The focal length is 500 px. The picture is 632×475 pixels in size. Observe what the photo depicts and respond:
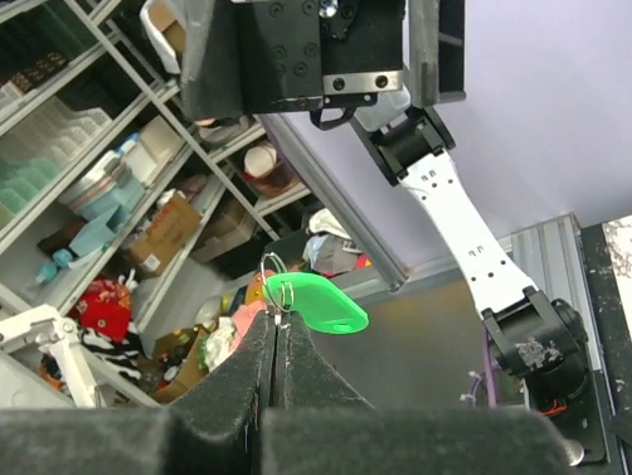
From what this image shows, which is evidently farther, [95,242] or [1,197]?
[95,242]

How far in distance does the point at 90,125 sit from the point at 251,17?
8.020ft

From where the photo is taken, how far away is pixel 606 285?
2.144 ft

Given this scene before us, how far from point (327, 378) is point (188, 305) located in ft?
9.285

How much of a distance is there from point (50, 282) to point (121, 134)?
2.690 ft

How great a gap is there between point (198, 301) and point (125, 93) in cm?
121.3

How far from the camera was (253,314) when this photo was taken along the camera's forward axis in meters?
2.136

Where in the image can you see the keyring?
[273, 267]

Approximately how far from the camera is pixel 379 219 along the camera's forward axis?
851 mm

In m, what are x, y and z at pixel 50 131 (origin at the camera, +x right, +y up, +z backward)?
(-1.223, 0.488, -2.248)

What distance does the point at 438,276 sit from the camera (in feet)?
2.774

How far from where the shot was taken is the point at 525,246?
0.772 meters

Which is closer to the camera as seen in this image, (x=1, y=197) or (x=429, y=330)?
(x=429, y=330)

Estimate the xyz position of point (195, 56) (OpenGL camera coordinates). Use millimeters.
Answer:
(-41, 61, -168)

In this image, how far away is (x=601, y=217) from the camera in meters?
0.752

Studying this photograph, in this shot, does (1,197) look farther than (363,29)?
Yes

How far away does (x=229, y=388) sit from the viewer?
8.7cm

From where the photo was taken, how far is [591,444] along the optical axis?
504mm
